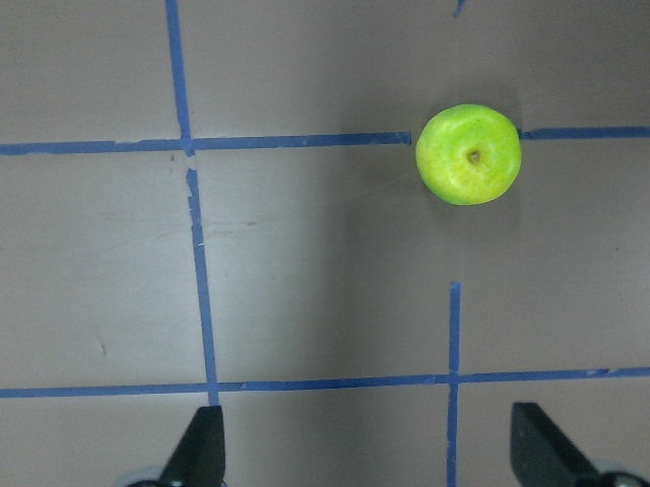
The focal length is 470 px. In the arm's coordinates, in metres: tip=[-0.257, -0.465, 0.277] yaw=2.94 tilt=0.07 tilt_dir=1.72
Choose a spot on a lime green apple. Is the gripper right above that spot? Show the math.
Lime green apple: pixel (468, 151)
Spot straight below the gripper: (335, 253)
Error right in the picture ≈ 0.100 m
Error up in the picture ≈ 0.090 m
Picture right, in the arm's axes = (cos(yaw), sin(yaw)) = (cos(2.94), sin(2.94)) = (-0.980, 0.200)
Picture up, in the arm's axes = (-sin(yaw), cos(yaw)) = (-0.200, -0.980)
Move = error right × picture right + error up × picture up = 0.100 × (-0.980, 0.200) + 0.090 × (-0.200, -0.980) = (-0.116, -0.068) m
Goal = tip + move = (-0.257, -0.465) + (-0.116, -0.068) = (-0.373, -0.533) m
Length of the move = √((-0.116)² + (-0.068)²) = 0.134 m
Lined up (within 0.02 m)? 0.134 ≥ 0.02, so no
